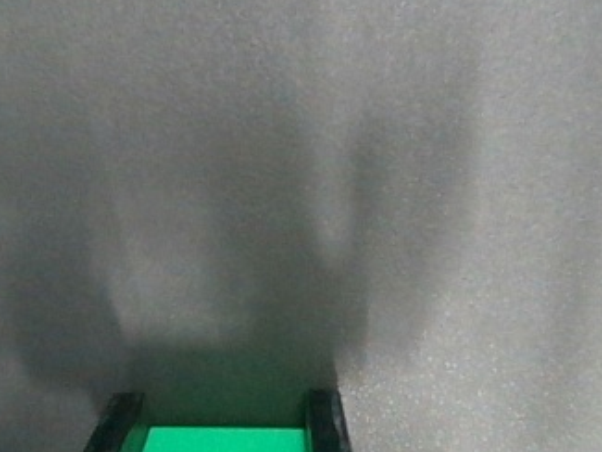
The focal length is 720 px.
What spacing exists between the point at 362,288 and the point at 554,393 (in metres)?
0.049

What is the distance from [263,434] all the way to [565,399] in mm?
67

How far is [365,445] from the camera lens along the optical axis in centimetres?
16.4

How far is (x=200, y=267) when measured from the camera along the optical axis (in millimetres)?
151

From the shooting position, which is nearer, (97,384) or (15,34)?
(15,34)

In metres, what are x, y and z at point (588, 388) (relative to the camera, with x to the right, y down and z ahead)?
(0.063, 0.035, 0.161)

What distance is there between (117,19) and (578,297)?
111 millimetres

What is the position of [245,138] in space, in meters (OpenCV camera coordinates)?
(-0.011, -0.018, 0.144)

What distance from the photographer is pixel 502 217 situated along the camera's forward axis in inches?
5.88

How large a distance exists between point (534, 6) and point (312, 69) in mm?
44

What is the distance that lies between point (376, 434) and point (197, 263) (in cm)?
5.6

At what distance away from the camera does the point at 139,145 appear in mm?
144

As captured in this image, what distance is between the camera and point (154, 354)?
15.7 centimetres

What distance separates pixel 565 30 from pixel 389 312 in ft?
0.219

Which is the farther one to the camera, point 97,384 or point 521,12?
point 97,384

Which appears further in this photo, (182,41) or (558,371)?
(558,371)

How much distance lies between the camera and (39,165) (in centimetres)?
14.4

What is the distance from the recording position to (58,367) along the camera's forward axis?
0.158 metres

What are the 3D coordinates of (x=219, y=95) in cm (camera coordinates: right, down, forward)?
(-1.6, -2.6, 14.1)

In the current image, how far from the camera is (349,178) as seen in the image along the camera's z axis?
0.147 meters

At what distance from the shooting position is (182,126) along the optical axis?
143 millimetres
